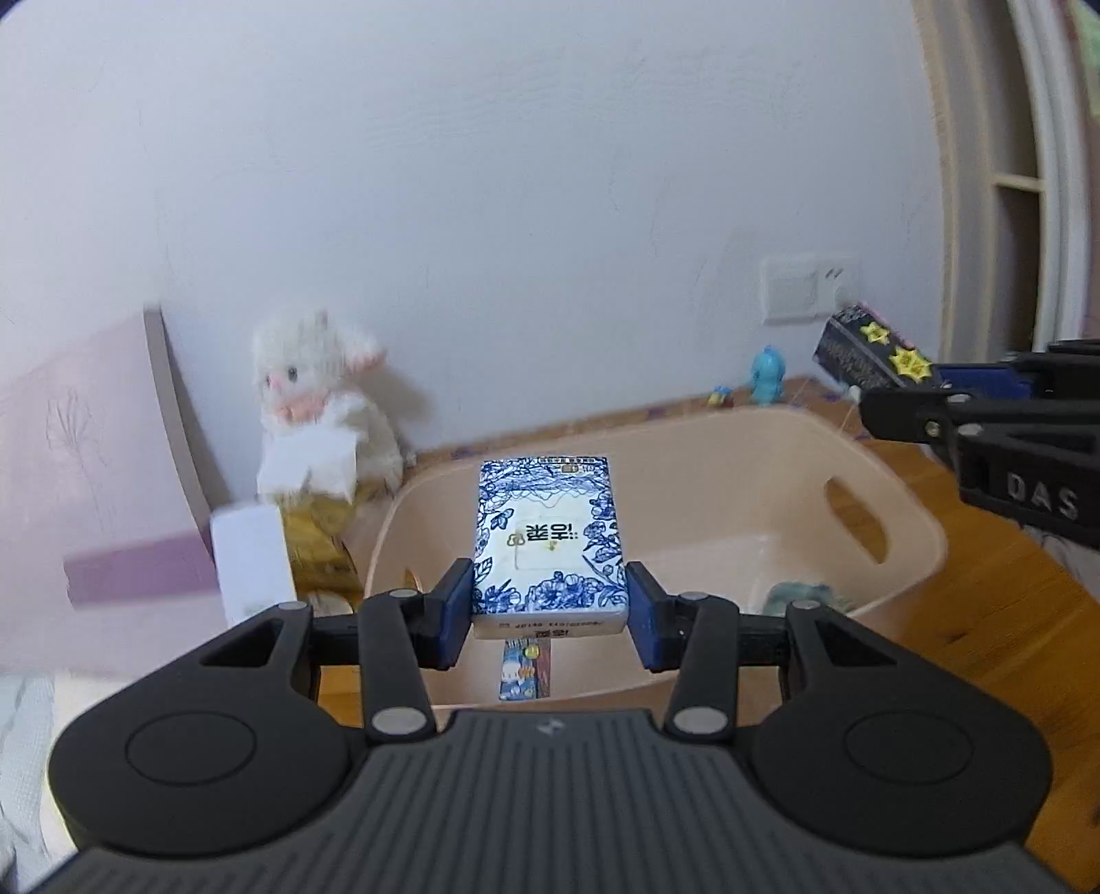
Question: With the gripper at the image centre, which of its sides is more likely to bump the beige tub located at (720, 498), right or left? Return JSON.
Answer: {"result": "right"}

Question: Suppose a fan blew on the beige tub located at (720, 498) from the side that faces the centre of the picture. Which way would it get pushed, right or left? Return JSON.
Answer: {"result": "right"}

